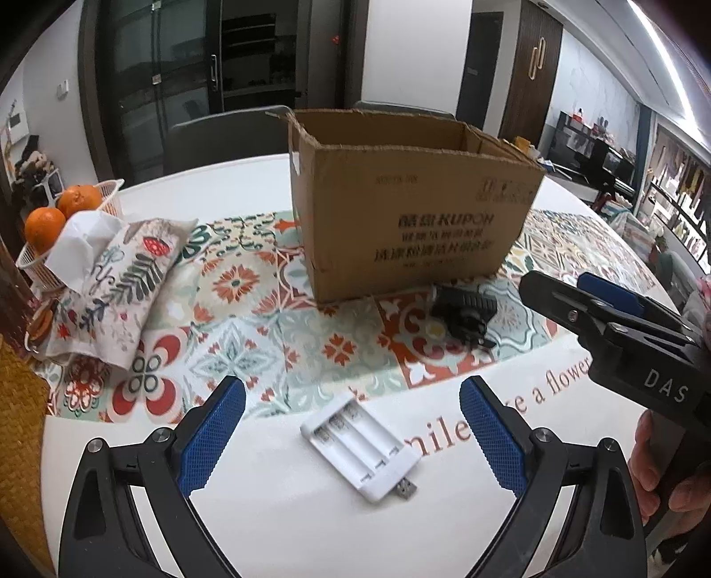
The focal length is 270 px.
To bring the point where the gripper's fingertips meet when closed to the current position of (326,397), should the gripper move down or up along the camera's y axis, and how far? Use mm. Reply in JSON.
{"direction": "down", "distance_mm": 38}

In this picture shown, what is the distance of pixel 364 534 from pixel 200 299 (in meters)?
0.258

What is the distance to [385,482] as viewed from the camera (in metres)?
0.144

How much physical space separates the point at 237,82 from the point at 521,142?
3.121m

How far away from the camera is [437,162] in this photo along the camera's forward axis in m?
0.170

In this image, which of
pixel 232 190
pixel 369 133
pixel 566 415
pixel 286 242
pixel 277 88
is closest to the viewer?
pixel 566 415

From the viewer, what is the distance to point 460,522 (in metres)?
0.134

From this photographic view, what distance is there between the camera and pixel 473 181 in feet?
0.620

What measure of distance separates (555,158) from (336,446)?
3740 millimetres

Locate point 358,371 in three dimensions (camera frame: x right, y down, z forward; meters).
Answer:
(0.005, 0.055, 0.215)

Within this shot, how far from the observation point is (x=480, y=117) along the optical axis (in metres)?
2.276

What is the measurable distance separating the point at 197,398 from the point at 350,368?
12.9 centimetres

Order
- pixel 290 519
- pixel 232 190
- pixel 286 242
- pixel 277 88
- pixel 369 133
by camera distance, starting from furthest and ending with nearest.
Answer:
pixel 277 88 > pixel 232 190 > pixel 286 242 > pixel 369 133 > pixel 290 519

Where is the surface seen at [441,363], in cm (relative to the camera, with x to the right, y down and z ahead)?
(7.7, 5.3, 22.4)

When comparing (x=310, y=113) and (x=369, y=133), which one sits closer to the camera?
(x=310, y=113)

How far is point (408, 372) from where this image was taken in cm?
21.7

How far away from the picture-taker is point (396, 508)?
0.144 m

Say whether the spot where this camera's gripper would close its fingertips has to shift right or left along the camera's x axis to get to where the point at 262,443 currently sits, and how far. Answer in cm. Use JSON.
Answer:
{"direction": "left", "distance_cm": 6.4}

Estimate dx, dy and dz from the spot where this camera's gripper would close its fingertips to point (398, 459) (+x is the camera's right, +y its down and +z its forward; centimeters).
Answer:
(3.0, 6.7, 2.4)

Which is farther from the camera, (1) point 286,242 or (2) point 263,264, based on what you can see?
(1) point 286,242

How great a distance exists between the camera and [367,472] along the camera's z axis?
157mm

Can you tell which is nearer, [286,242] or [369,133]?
[369,133]

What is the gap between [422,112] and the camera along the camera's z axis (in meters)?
0.719

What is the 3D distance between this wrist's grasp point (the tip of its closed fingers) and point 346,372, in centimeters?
8.6

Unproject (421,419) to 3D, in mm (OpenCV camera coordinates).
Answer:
(53, 89, 189)

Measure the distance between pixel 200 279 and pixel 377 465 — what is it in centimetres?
25.8

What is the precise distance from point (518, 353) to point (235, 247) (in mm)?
343
